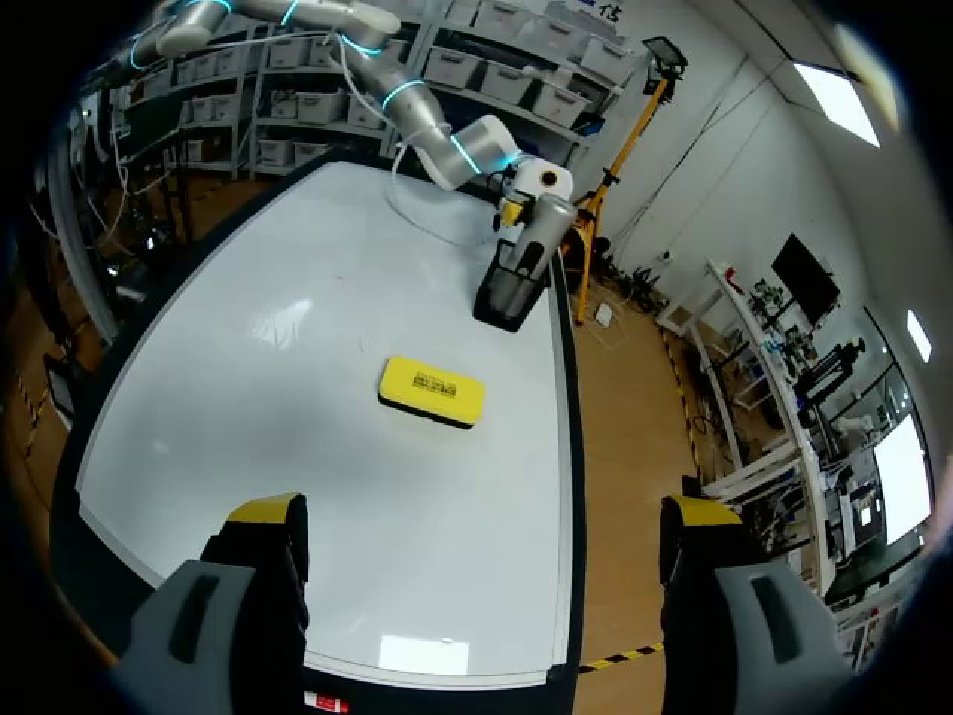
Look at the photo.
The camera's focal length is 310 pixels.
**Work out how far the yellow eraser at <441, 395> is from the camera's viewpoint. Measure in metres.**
0.331 m

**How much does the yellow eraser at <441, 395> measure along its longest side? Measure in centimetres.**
11.0 cm

